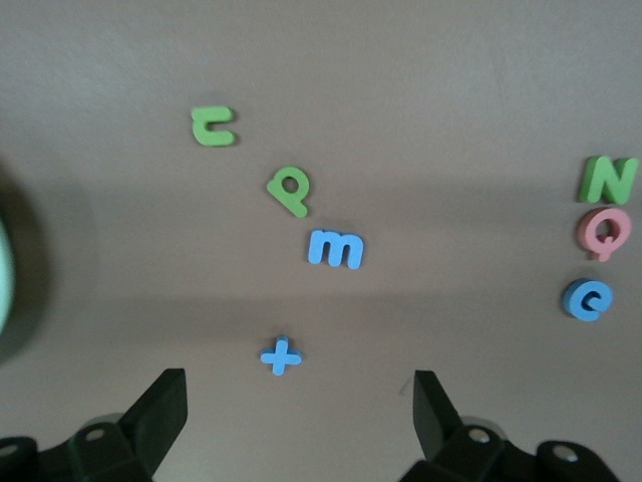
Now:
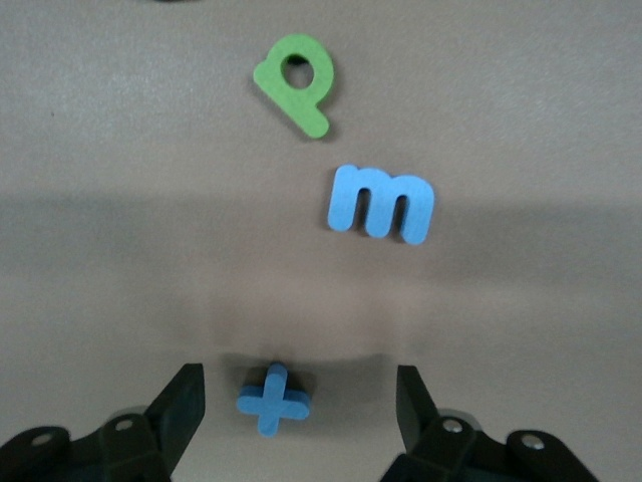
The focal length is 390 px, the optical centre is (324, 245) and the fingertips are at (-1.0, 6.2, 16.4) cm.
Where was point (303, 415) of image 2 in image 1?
[298, 361]
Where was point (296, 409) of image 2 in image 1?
[294, 358]
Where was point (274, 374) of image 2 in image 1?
[280, 340]
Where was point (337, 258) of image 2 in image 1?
[313, 277]
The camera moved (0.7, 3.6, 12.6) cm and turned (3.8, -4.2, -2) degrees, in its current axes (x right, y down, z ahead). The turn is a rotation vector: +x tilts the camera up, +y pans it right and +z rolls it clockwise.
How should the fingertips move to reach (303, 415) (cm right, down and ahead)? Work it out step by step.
Same point in image 1: (298, 361)
Lens distortion: small
With the camera's turn undone = (298, 361) rotated by (-3.8, 4.2, 2) degrees = (322, 389)
Disparity in y = 389 - 415 = -26 px
Pixels from centre = 389 - 245 = 144 px
Depth = (focal length · move down - pixels from centre · move ahead) / disparity = (390 · 3.6 - 144 · 12.6) / (-26) = (1404 - 1814.4) / (-26) = -410.4 / (-26) = 15.8 cm
Right of the camera = (x - centre x) · depth / focal length = (303 - 324) · 15.8 / 390 = -0.9 cm
Down from the camera = (y - centre y) · depth / focal length = (415 - 245) · 15.8 / 390 = 6.9 cm
From the fingertips = (right, down, depth) - fingertips = (-0.9, 6.9, 15.8) - (-1.0, 6.2, 16.4) = (0.1, 0.7, -0.6) cm
Would the fingertips close on that exact spot? yes
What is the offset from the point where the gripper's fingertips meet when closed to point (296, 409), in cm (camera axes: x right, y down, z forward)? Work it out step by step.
Same point in image 1: (294, 358)
Lens distortion: small
With the camera's turn undone = (294, 358) rotated by (-3.8, 4.2, 2) degrees = (318, 386)
Disparity in y = 386 - 409 = -23 px
Pixels from centre = 386 - 245 = 141 px
Depth = (focal length · move down - pixels from centre · move ahead) / disparity = (390 · 3.6 - 141 · 12.6) / (-23) = (1404 - 1776.6) / (-23) = -372.6 / (-23) = 16.2 cm
Right of the camera = (x - centre x) · depth / focal length = (296 - 324) · 16.2 / 390 = -1.2 cm
Down from the camera = (y - centre y) · depth / focal length = (409 - 245) · 16.2 / 390 = 6.8 cm
From the fingertips = (right, down, depth) - fingertips = (-1.2, 6.8, 16.2) - (-1.0, 6.2, 16.4) = (-0.2, 0.6, -0.2) cm
Would the fingertips close on that exact spot? yes
